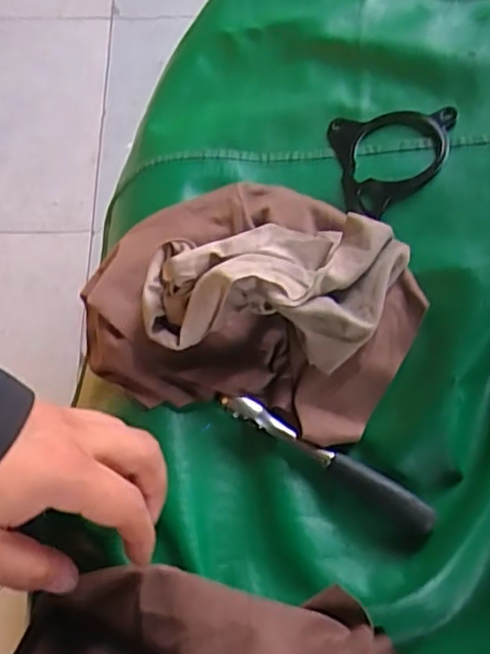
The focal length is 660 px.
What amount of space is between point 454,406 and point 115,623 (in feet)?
0.734

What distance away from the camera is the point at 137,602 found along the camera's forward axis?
35.1 cm

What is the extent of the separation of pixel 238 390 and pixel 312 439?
0.184 feet

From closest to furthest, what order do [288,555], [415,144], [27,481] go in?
[27,481], [288,555], [415,144]

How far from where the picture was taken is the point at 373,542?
0.374 meters

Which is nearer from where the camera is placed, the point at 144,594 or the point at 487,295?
the point at 144,594

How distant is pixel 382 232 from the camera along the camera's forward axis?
1.360 ft

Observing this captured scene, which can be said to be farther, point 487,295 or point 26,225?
point 26,225

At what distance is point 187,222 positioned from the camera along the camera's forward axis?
0.451 metres

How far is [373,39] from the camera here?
48.7 centimetres

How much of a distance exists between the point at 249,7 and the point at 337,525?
0.411 meters

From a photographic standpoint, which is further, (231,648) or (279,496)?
(279,496)

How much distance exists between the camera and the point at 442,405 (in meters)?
0.384

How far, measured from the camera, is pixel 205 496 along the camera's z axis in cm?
39.8

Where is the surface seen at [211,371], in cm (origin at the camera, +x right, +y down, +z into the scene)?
(-2.1, 2.8, 41.2)

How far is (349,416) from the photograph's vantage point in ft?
1.303

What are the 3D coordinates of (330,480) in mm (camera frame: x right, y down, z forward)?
(50, 90, 385)

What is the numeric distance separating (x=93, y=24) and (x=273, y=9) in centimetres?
119.2

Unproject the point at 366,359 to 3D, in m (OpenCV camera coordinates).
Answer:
(0.073, 0.020, 0.394)

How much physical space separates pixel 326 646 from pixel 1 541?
0.172 meters

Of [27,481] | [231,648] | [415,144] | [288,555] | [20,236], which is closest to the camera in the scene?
[27,481]

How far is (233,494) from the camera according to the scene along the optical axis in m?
0.401

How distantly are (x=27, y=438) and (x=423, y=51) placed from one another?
37.8cm
